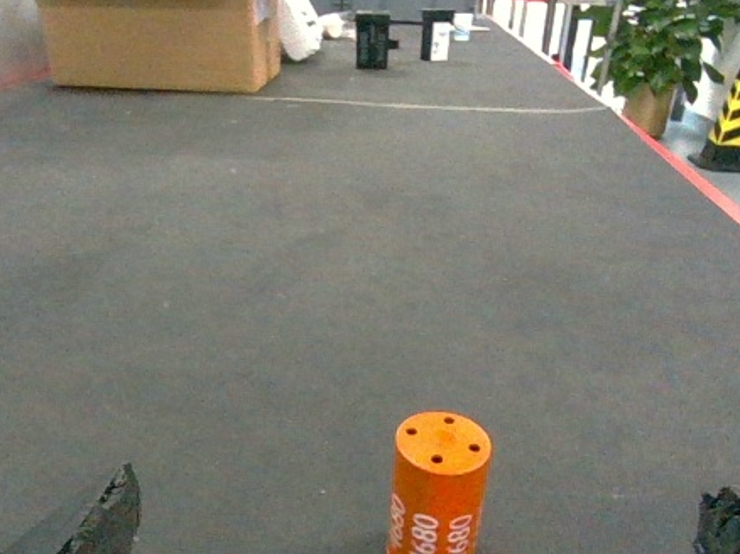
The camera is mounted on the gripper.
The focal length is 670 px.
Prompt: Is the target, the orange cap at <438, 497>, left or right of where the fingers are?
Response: right

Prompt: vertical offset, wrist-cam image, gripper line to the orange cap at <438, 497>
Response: down: 150 mm

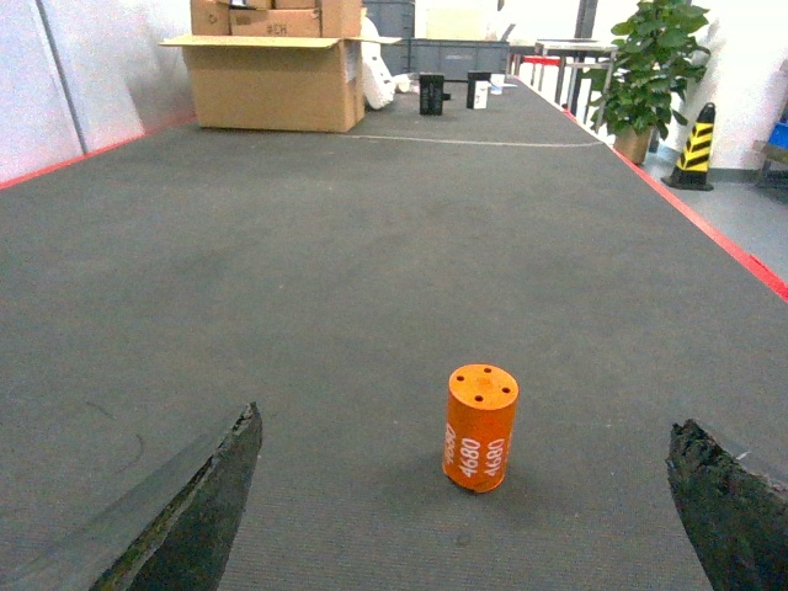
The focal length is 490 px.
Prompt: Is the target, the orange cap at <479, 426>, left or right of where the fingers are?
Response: right

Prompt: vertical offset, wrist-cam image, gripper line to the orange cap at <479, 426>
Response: down: 149 mm

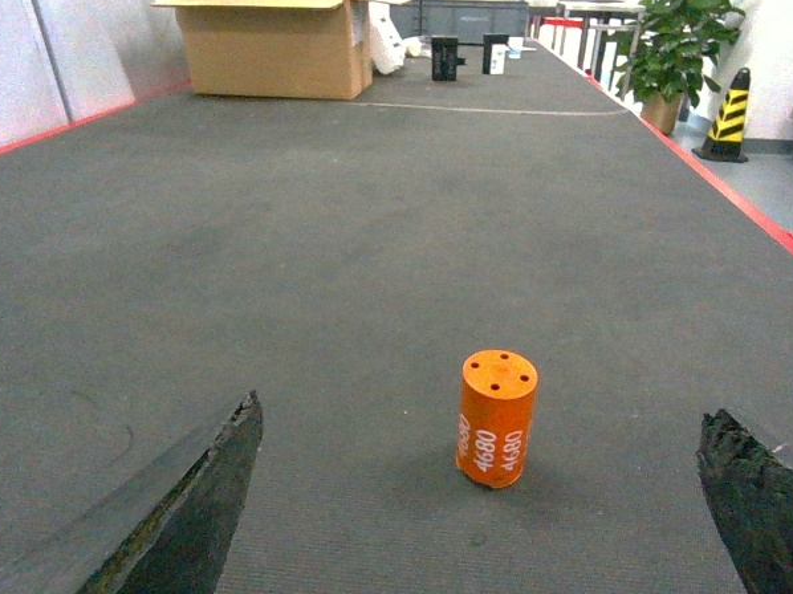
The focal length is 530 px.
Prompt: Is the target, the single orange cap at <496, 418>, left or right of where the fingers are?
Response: right

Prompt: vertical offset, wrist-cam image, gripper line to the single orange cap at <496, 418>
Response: down: 151 mm

